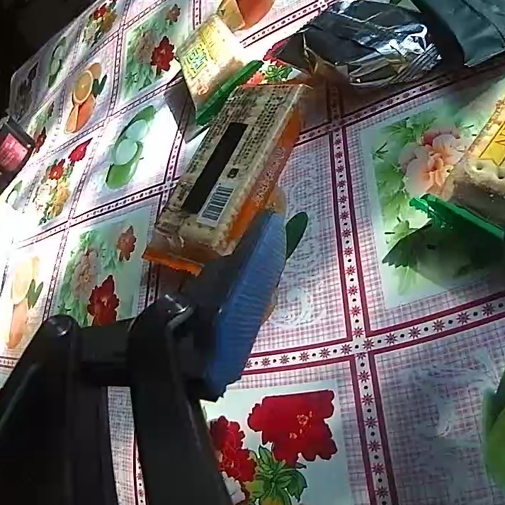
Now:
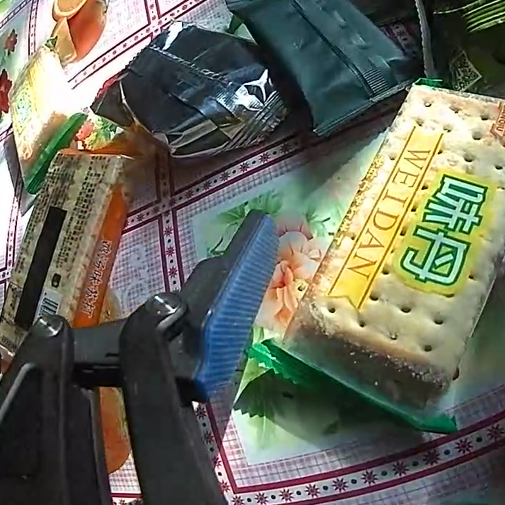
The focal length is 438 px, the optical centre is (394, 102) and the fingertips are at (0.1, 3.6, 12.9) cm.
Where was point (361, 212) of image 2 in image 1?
out of view
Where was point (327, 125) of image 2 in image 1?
[475, 61]
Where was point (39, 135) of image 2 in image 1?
[216, 76]
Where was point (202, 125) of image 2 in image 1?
[378, 61]
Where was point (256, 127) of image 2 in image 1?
[417, 67]
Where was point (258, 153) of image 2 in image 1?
[417, 86]
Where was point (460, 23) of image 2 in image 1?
out of view
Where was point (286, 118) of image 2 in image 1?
[439, 62]
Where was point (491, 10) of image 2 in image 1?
out of view
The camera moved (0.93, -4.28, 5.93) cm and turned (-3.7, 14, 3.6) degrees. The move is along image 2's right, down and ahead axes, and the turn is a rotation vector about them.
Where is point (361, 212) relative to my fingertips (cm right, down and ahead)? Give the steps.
Same point in image 1: out of view, so can't triangulate
Depth by eye ~ 12.3 cm
Right of the camera = (x - centre x) * depth / focal length = (361 - 394) * 12.3 / 438 = -0.9 cm
Down from the camera = (y - centre y) * depth / focal length = (212 - 102) * 12.3 / 438 = 3.1 cm
Offset = (right, down, depth) - fingertips = (-0.9, 3.1, 12.3) - (0.1, 3.6, 12.9) = (-1.0, -0.5, -0.6) cm
If I closed now, would that point be between the fingertips? yes
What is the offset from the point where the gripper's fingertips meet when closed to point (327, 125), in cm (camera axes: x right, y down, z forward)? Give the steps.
Same point in image 1: (475, 61)
Lens distortion: small
Without the rotation = (475, 61) rotated by (3.7, -14, -3.6) degrees = (364, 31)
Parallax in y = 31 - 125 = -94 px
Pixels from centre = 31 - 102 = -71 px
Depth = (focal length * move down - pixels from centre * move ahead) / parallax = (438 * (-4.28) - (-71) * 5.93) / (-94) = (-1874.64 - (-421.03)) / (-94) = -1453.61 / (-94) = 15.5 cm
Right of the camera = (x - centre x) * depth / focal length = (327 - 394) * 15.5 / 438 = -2.4 cm
Down from the camera = (y - centre y) * depth / focal length = (125 - 102) * 15.5 / 438 = 0.8 cm
Offset = (right, down, depth) - fingertips = (-2.4, 0.8, 15.5) - (0.1, 3.6, 12.9) = (-2.5, -2.8, 2.6) cm
If I closed now, would that point be between the fingertips? no
